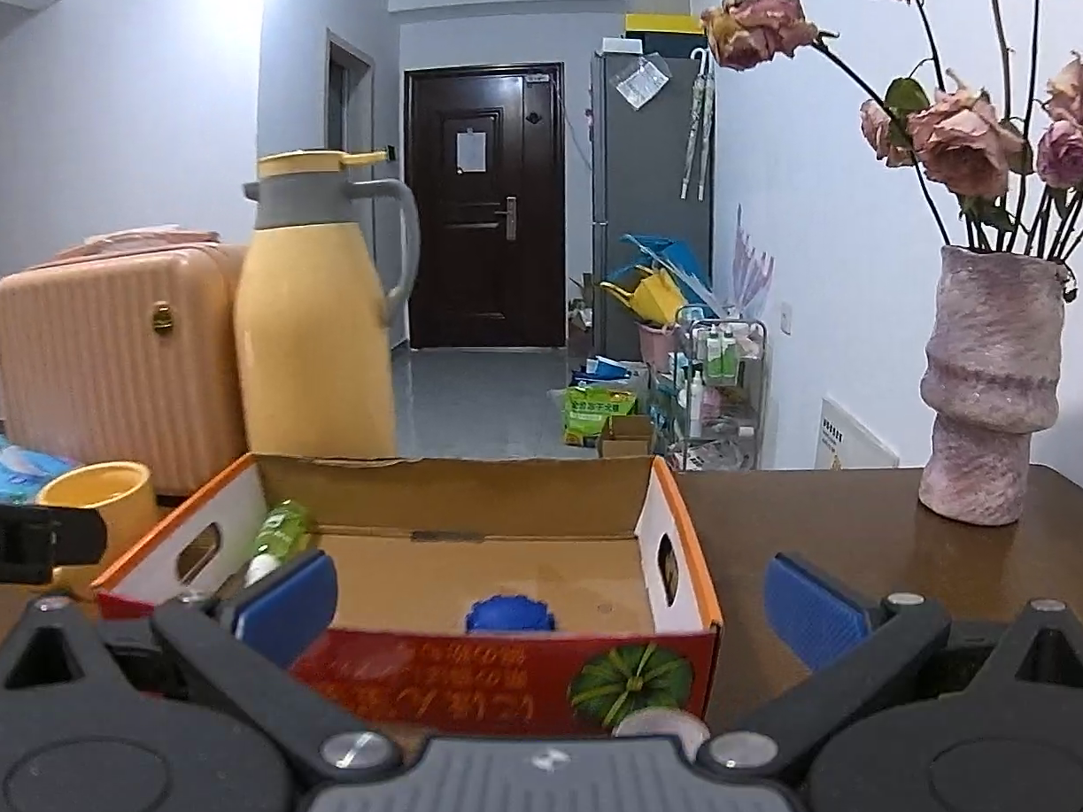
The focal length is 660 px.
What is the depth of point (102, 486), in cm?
44.2
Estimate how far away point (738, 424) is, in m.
2.107
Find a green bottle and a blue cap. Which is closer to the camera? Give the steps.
Green bottle: pixel (277, 531), depth ~ 44.9 cm
Blue cap: pixel (504, 612), depth ~ 37.9 cm
Comparison: 37.9 < 44.9
Answer: blue cap
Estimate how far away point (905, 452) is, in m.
1.084
